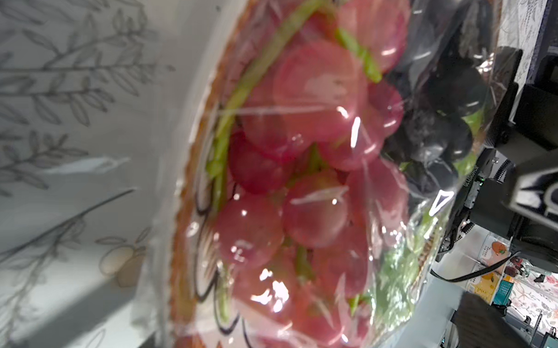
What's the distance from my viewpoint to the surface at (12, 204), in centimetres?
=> Around 8 centimetres.
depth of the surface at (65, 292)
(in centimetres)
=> Around 9 centimetres.
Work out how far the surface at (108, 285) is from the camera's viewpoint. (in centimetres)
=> Around 10 centimetres.
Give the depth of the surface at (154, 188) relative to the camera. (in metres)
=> Around 0.10 metres.
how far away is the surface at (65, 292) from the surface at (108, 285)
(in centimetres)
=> Around 1 centimetre.
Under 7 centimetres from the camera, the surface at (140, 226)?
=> No.
